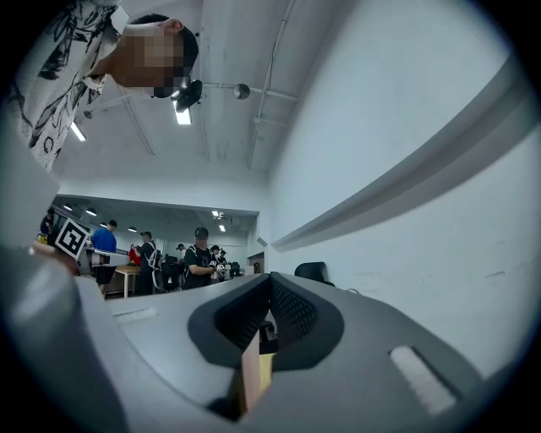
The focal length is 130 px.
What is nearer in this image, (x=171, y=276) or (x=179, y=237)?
(x=171, y=276)

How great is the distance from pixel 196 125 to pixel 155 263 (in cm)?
282.7

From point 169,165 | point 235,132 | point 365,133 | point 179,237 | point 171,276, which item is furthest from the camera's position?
point 179,237

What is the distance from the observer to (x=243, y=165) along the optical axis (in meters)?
2.739

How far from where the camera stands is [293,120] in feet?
4.889

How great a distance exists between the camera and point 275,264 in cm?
204.6

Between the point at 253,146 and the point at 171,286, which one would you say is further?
the point at 171,286

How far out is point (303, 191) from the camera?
115.4 cm

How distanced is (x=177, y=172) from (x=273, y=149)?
6.699 feet

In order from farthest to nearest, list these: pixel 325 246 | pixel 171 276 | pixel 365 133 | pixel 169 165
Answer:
pixel 171 276, pixel 169 165, pixel 325 246, pixel 365 133

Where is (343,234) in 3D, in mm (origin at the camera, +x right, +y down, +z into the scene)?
(519, 154, 823)

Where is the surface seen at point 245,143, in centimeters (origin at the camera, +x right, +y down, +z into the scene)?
(-47.0, -134.9, 228.9)

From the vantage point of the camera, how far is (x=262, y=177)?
274.9 cm

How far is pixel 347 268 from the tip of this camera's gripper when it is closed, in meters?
0.889

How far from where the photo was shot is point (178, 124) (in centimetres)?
176.0

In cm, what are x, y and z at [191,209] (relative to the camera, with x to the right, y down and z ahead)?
(-155.9, -7.0, 232.3)

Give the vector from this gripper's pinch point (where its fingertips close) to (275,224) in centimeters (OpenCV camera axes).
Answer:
(10.1, 12.4, 182.1)

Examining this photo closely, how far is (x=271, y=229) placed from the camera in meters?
2.149

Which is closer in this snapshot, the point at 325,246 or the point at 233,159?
the point at 325,246

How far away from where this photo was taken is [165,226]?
15.176 feet

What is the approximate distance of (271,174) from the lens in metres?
2.453

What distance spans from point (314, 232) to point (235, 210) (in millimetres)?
1635

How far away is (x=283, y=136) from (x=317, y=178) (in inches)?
53.02

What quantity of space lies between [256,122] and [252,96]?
0.391 meters

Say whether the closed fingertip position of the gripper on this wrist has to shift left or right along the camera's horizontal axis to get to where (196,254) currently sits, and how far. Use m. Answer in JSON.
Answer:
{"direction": "left", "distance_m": 0.926}

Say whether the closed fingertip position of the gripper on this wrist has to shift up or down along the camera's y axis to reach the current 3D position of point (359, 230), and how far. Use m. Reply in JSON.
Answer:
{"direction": "down", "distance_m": 0.056}

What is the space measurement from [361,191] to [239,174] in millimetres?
2454
